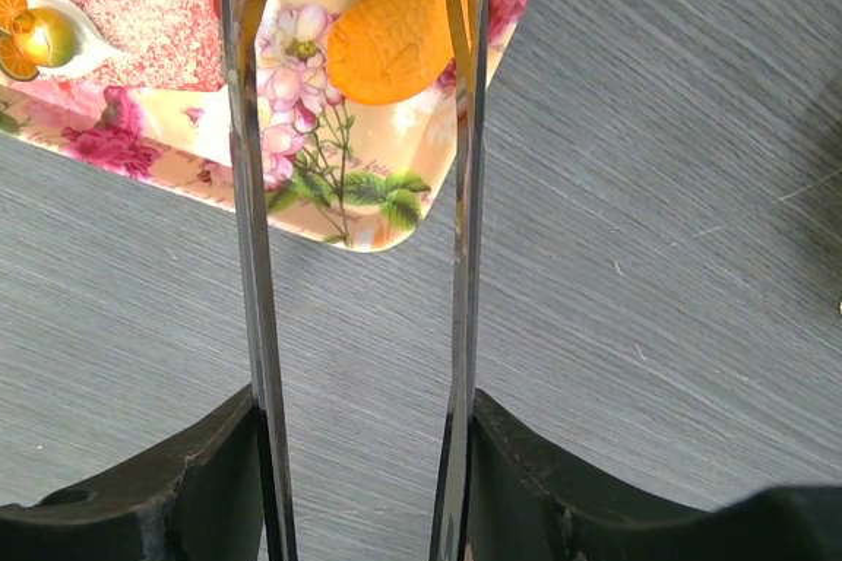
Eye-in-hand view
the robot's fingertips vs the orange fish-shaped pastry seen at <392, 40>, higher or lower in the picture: Lower.
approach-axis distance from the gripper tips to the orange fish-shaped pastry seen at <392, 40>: 95mm.
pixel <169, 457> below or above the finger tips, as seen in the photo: Below.
